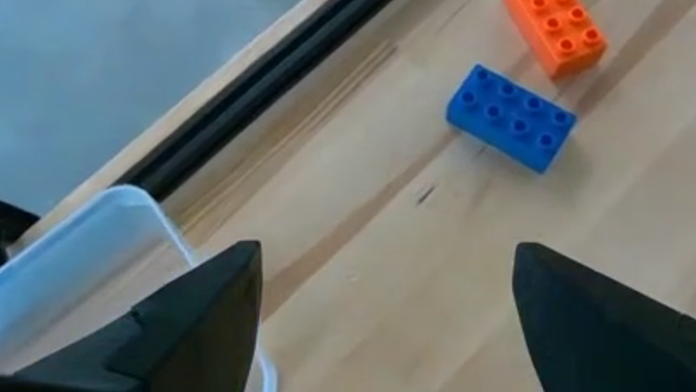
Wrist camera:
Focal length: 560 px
How much lateral travel brings the tool tip in line with the blue block? No need to be exact. Don't use digits.
Answer: right: seven centimetres
How far in front of the end effector tip, along its axis, is the blue block? No need to be exact. Don't use digits.
Answer: twenty centimetres
